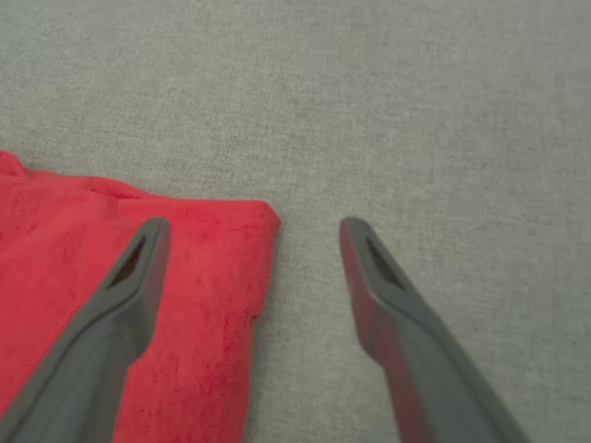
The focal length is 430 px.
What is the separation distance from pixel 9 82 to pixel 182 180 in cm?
16.0

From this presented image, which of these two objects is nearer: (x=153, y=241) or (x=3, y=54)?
(x=153, y=241)

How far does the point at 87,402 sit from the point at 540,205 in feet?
0.72

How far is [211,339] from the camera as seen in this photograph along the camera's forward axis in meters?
0.17

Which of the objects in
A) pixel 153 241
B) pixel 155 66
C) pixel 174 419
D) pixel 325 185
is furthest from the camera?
pixel 155 66

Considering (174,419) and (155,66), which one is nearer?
(174,419)

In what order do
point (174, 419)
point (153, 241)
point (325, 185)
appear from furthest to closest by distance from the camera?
point (325, 185) > point (174, 419) > point (153, 241)

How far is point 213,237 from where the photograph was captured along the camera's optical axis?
19.1 centimetres

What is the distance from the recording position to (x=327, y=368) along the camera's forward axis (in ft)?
0.62

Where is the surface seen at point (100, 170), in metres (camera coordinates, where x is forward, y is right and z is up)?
(0.234, -0.111, 0.029)

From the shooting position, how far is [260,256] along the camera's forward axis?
0.632ft

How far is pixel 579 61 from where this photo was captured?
26.7 centimetres

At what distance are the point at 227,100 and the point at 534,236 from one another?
0.18 m

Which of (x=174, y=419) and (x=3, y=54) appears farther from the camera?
(x=3, y=54)

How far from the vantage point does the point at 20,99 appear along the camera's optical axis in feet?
0.87

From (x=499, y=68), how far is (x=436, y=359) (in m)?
0.24

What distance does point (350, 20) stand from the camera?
0.29 m

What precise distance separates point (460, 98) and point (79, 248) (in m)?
0.22

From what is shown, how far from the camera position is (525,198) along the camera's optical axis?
221 millimetres

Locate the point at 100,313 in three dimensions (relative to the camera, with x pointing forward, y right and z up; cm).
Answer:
(7.6, -3.6, -1.7)

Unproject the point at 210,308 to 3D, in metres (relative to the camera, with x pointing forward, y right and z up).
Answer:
(0.179, -0.036, -0.036)

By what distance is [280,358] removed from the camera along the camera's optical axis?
19.0 cm

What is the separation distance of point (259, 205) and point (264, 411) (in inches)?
3.50
